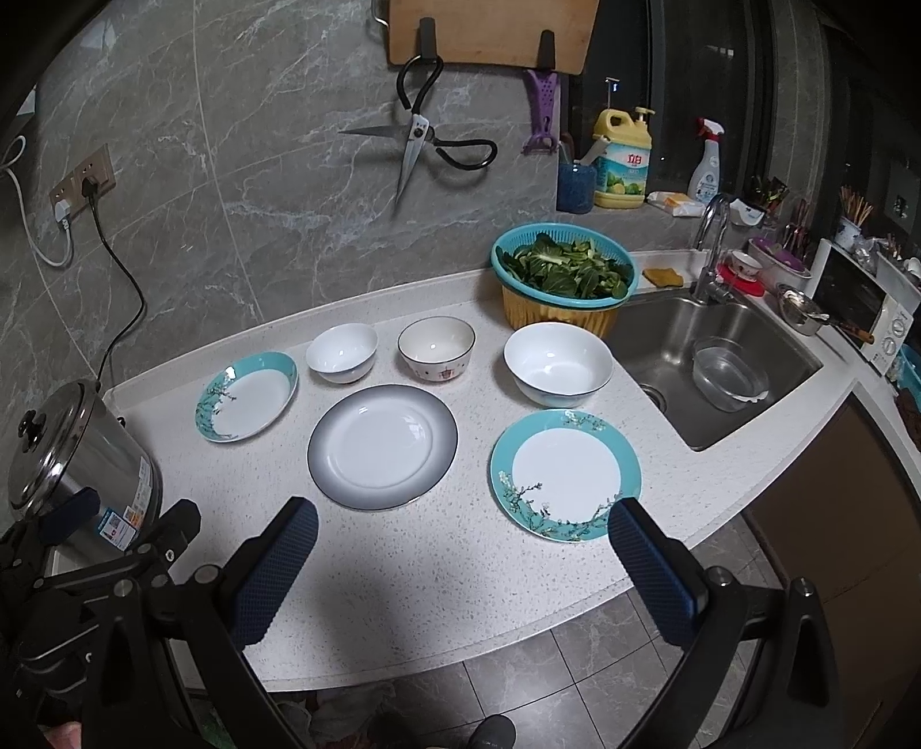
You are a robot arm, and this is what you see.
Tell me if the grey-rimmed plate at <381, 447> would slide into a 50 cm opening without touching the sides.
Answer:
yes
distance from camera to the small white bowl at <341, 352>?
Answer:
Maybe 57.6 cm.
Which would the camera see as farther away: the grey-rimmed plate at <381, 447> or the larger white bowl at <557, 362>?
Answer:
The larger white bowl is farther.
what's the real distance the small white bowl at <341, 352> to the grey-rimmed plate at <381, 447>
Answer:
The distance is about 20.6 cm.
